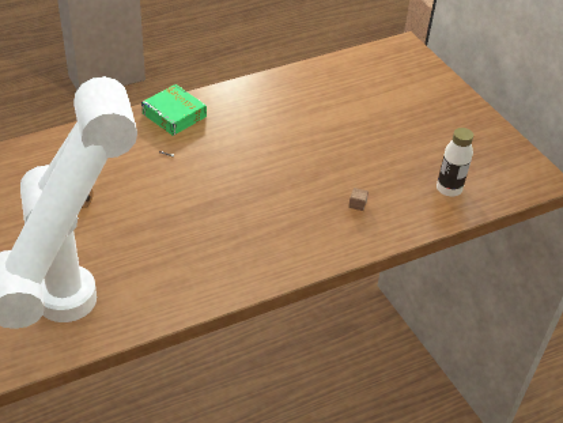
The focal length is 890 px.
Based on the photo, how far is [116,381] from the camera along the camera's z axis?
209.9 cm

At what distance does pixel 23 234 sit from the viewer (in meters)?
1.04

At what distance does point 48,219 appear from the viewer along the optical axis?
103.6 centimetres

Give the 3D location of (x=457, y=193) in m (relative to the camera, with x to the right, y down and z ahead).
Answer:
(0.282, -0.027, 1.455)

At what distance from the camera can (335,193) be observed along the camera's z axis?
1.45 m

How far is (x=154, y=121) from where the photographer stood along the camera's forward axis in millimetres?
1551

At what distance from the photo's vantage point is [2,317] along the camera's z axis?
1040 mm

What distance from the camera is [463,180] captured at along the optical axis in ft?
4.72

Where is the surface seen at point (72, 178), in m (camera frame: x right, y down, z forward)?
(-0.245, -0.039, 1.034)

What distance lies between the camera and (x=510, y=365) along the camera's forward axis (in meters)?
1.91

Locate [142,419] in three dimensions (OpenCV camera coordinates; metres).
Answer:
(-0.324, 0.485, 2.026)

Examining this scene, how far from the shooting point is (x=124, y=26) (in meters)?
2.81
